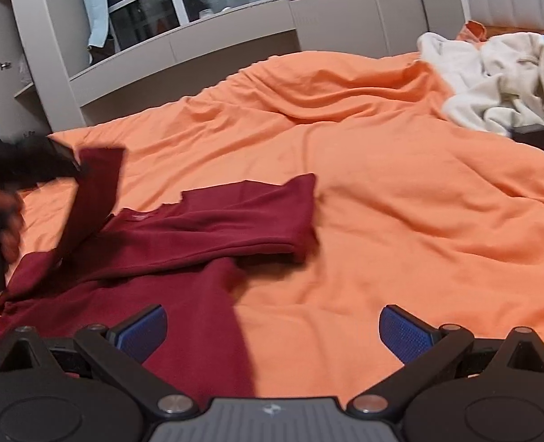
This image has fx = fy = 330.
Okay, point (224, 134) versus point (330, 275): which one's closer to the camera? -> point (330, 275)
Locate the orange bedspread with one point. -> (404, 194)
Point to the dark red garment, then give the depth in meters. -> (198, 230), 0.425 metres
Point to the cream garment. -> (507, 91)
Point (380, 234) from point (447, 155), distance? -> approximately 0.139 metres
